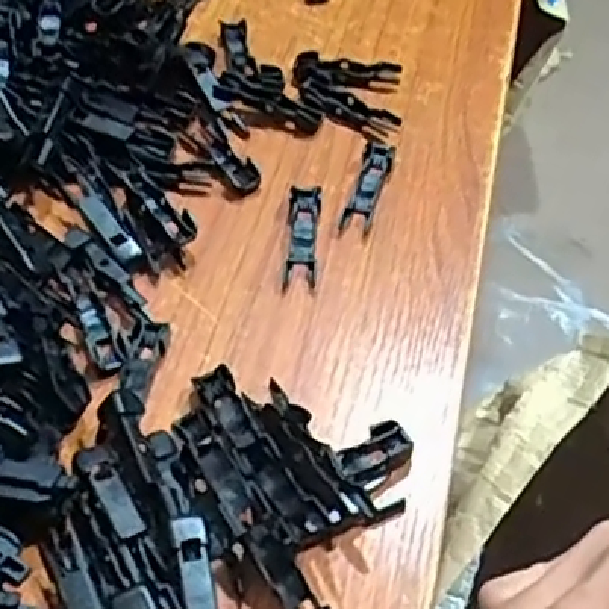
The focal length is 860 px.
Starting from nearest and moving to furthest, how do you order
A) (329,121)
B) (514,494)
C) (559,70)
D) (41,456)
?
1. (41,456)
2. (514,494)
3. (329,121)
4. (559,70)

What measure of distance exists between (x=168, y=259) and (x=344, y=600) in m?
0.161

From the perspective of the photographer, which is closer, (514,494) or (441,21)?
(514,494)

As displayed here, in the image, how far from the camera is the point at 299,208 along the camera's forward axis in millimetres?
383

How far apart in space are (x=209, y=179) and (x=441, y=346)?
0.137 m

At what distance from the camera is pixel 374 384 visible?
0.332m

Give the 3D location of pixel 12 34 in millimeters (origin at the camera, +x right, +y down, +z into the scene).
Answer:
(-145, -135, 433)

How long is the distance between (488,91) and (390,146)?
69mm

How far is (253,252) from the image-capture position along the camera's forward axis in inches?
14.77

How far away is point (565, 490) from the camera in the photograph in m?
0.428

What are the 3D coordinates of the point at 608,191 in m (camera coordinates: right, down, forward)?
(0.439, -0.163, 1.220)

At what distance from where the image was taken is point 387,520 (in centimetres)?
29.6

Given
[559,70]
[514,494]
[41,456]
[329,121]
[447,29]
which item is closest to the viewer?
[41,456]

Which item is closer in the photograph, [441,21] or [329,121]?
[329,121]

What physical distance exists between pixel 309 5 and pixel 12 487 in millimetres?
324

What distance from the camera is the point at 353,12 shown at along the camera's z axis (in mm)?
482

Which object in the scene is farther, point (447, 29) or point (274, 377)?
point (447, 29)

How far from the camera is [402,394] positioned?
0.328 m

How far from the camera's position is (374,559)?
0.946ft

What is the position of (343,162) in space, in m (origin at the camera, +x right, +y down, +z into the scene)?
(0.019, -0.067, 0.407)

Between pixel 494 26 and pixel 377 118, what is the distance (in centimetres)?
10.4

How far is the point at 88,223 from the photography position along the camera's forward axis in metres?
0.377

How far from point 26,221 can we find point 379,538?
203 millimetres
